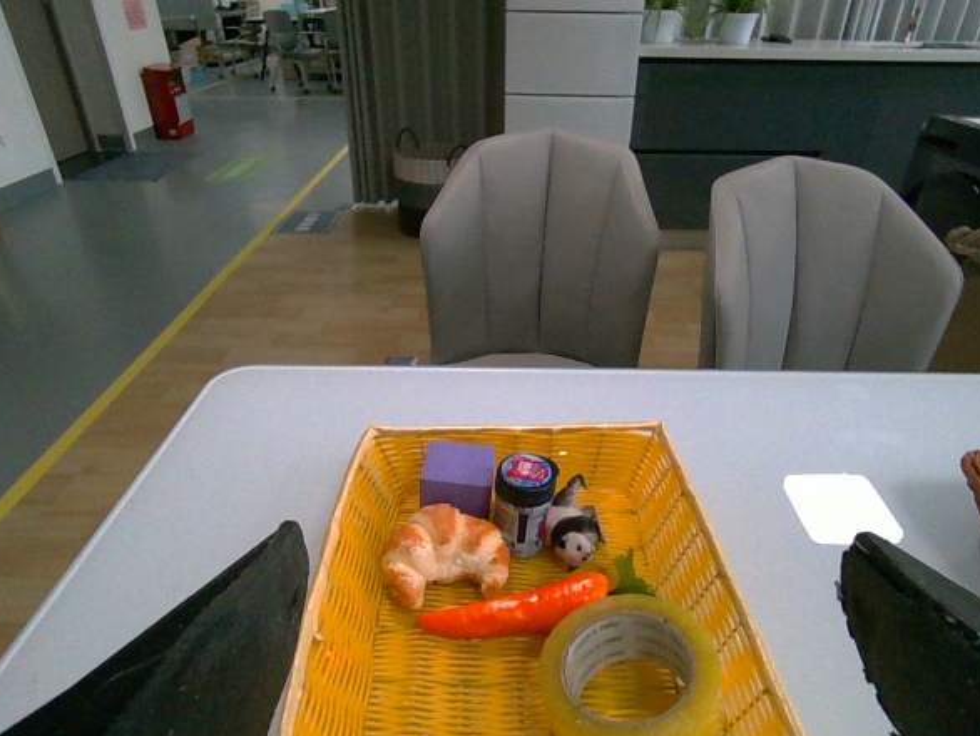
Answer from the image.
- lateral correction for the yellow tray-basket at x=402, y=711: left
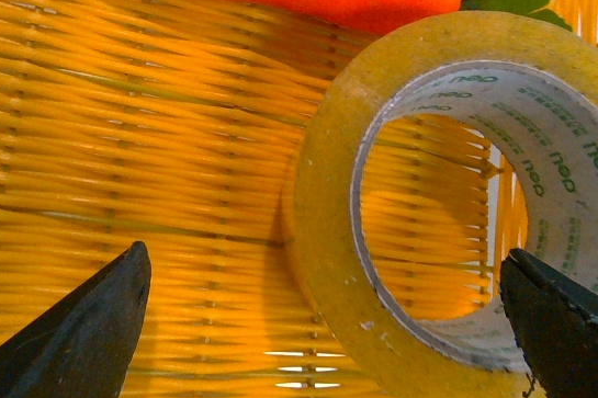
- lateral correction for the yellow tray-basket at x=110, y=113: left
